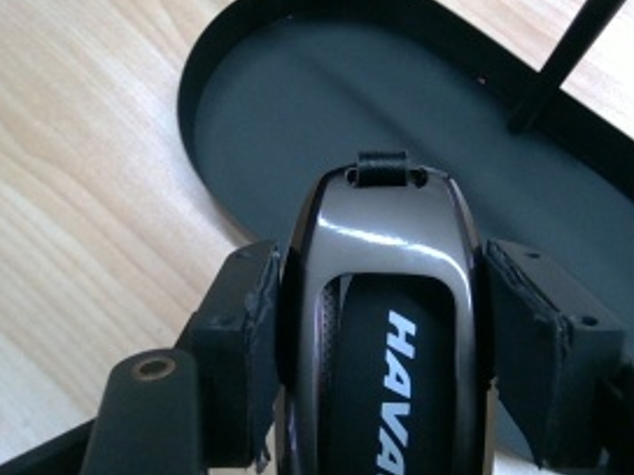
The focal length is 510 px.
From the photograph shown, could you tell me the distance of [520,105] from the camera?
25.3 centimetres

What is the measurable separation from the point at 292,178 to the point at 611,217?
0.167m

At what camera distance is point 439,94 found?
278mm

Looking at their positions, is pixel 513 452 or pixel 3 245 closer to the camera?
pixel 513 452

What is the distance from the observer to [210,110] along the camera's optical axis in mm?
277

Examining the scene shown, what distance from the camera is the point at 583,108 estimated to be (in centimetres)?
24.3

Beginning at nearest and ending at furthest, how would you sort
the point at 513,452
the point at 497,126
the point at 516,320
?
1. the point at 516,320
2. the point at 513,452
3. the point at 497,126

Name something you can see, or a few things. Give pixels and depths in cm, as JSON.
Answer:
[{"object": "thin black post", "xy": [574, 47], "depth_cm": 20.2}, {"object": "black oval tray", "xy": [313, 101], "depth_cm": 27.9}, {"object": "car key fob", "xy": [381, 357], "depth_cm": 8.4}]

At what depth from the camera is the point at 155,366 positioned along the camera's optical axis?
0.228 ft

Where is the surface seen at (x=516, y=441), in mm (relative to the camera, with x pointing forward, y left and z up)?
(222, -90, -92)

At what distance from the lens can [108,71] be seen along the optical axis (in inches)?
11.29

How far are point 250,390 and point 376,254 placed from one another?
31 millimetres

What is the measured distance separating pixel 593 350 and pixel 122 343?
222mm

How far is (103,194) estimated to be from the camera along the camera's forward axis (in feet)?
0.869

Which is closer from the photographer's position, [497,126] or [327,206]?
[327,206]

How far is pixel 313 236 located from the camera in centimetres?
9.0

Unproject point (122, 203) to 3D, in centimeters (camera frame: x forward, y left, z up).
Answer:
(26.3, 9.9, 1.7)

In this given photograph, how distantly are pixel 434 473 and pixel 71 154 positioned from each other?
25.5 cm
